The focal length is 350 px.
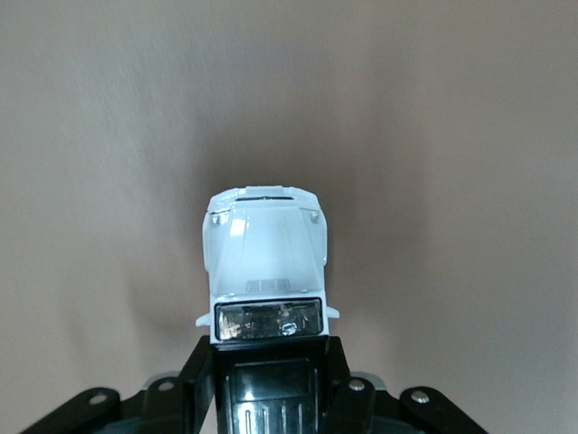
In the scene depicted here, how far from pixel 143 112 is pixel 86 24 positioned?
0.04m

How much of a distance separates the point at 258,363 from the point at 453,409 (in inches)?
2.61

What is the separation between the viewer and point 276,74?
15.5 cm

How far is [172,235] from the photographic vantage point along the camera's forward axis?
161mm

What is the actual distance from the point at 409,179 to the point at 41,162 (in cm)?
16.7

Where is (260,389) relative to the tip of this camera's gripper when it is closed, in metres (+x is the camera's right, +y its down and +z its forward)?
(-0.001, 0.000, -0.034)

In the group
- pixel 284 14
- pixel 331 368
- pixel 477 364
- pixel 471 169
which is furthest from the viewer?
pixel 477 364

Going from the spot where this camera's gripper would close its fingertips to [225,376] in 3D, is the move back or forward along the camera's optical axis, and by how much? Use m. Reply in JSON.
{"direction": "back", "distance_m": 0.036}

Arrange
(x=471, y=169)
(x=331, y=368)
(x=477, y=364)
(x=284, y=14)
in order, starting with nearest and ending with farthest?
(x=331, y=368) < (x=284, y=14) < (x=471, y=169) < (x=477, y=364)

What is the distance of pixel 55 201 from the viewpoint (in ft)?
0.49

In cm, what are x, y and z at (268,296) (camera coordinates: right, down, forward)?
(-0.9, 2.9, 13.5)

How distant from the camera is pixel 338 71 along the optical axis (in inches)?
6.29

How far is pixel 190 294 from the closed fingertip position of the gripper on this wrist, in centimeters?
4.7

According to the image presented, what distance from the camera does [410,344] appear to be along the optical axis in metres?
0.19

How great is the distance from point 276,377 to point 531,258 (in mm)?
160

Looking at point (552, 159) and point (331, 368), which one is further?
point (552, 159)

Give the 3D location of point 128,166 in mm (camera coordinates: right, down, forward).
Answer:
(-72, -24, 153)

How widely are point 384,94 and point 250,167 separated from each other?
7.2 centimetres

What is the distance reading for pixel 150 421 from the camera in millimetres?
91

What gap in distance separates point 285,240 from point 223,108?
0.216ft

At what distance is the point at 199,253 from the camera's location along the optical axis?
0.17 meters

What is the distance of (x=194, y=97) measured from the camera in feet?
0.50

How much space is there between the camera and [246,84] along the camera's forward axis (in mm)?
154

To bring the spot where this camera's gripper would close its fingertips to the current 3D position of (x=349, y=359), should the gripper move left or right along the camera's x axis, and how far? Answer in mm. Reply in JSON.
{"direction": "right", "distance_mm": 41}

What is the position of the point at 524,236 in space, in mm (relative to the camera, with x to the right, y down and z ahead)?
(129, 9, 193)

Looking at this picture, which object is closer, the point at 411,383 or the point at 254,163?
the point at 254,163

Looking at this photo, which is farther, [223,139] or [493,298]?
[493,298]
